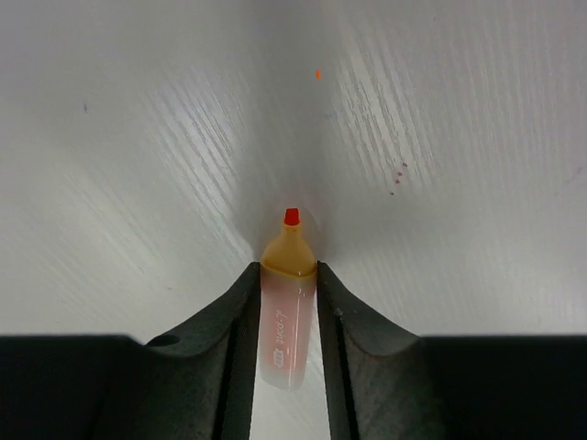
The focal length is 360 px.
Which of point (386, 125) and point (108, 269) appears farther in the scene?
point (108, 269)

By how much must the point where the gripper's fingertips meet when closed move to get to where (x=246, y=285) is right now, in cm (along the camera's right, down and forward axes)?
(-1.3, 0.0, -3.3)

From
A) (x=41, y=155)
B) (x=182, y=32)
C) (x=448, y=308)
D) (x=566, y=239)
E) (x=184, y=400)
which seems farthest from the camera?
(x=448, y=308)

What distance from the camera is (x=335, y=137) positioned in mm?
125

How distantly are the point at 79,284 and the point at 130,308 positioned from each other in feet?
0.082

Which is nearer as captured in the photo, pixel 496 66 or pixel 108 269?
pixel 496 66

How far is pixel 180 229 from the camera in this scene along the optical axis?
0.146m

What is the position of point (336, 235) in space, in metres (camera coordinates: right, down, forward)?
(0.018, 0.006, 0.148)

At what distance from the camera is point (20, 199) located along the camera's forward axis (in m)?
0.137

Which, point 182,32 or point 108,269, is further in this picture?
point 108,269

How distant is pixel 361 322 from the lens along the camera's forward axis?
86 millimetres

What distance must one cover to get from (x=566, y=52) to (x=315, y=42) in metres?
0.079

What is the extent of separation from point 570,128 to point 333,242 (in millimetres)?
94

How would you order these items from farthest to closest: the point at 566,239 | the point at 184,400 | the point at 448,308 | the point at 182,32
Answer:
the point at 448,308, the point at 566,239, the point at 182,32, the point at 184,400

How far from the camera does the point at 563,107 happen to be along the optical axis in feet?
0.396

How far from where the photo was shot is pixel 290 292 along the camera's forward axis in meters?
0.146

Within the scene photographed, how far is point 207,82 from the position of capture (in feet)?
0.376

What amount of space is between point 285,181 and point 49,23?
0.087 m

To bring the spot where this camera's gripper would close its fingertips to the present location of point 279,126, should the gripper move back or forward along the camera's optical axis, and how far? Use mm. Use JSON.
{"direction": "back", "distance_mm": 26}

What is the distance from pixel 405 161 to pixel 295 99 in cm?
4.6

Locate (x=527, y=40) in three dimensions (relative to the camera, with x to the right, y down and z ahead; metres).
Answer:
(0.073, -0.056, 0.109)

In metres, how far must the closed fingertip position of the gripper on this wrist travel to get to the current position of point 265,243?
0.015

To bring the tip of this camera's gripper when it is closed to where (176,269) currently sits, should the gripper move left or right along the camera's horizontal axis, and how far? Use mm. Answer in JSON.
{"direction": "left", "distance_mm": 49}

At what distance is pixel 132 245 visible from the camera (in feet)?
0.491

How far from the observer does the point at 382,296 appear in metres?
0.168

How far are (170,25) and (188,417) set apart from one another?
104 millimetres

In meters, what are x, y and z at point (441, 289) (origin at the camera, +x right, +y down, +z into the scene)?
(0.070, 0.032, 0.166)
